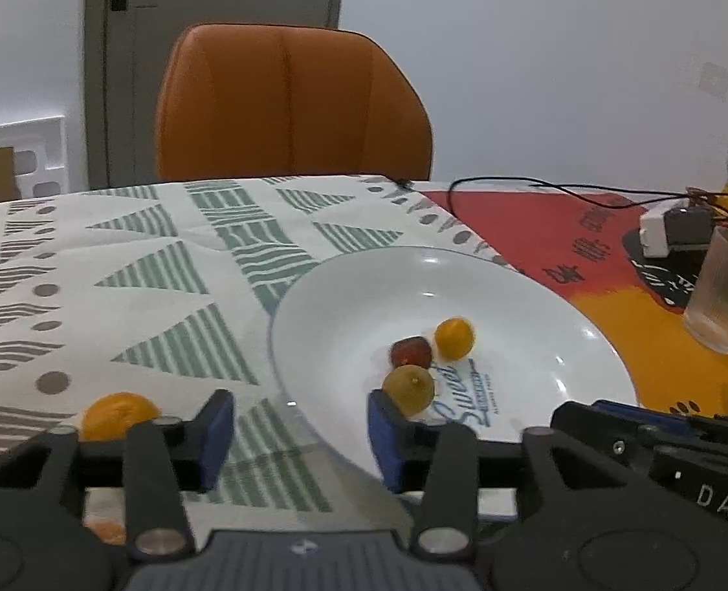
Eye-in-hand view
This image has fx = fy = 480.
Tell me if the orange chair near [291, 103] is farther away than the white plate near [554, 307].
yes
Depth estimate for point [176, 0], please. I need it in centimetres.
125.5cm
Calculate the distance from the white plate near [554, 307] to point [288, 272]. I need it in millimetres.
189mm
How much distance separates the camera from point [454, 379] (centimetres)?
27.9cm
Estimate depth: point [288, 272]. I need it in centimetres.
34.6cm
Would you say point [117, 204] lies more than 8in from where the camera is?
yes
